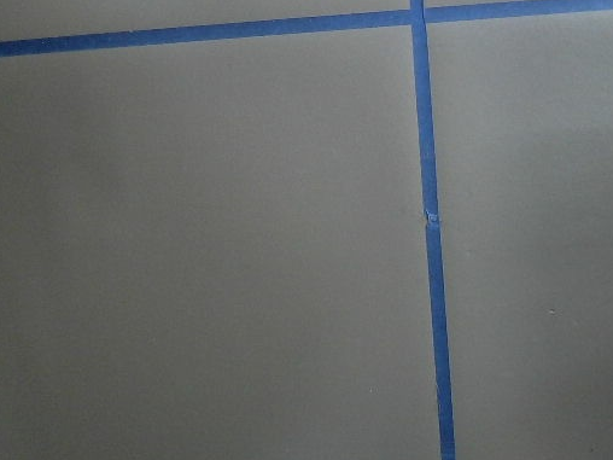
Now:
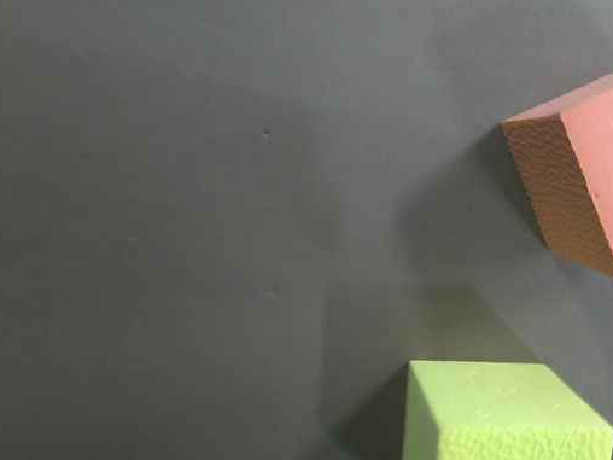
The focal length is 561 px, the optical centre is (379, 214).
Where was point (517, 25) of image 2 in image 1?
out of view
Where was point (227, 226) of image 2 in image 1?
out of view
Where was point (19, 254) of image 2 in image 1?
[594, 249]
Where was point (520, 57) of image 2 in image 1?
out of view
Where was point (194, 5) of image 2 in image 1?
out of view
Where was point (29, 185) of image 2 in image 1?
[590, 209]
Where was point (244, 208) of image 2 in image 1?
out of view
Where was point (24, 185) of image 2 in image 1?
[588, 210]
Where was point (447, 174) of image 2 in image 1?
out of view
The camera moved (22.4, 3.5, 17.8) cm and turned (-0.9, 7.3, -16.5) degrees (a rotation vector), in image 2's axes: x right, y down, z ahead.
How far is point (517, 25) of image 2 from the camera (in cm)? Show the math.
Match in image 1: out of view, so can't triangulate
Depth by eye: about 23.0 cm
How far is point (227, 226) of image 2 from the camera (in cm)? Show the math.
Match in image 1: out of view, so can't triangulate
Depth by eye: about 22.6 cm
